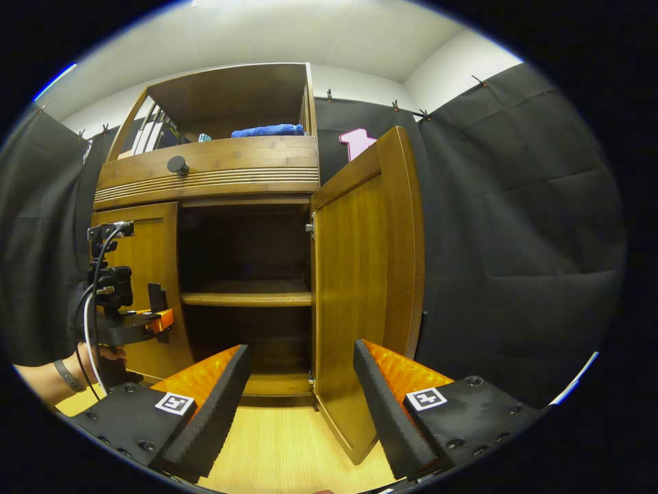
How far from the camera would you say the shelf near (x=248, y=298) is?
Answer:
around 434 mm
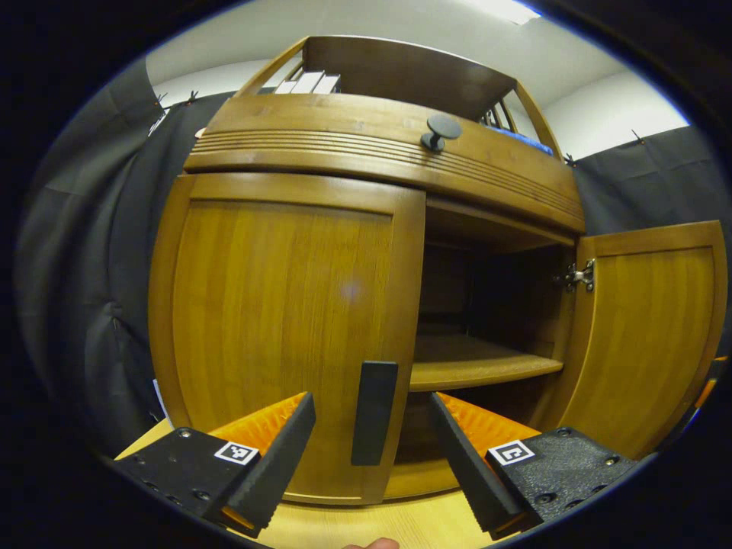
How far from the camera would you say the surface at (x=324, y=133) is?
Answer:
around 219 mm
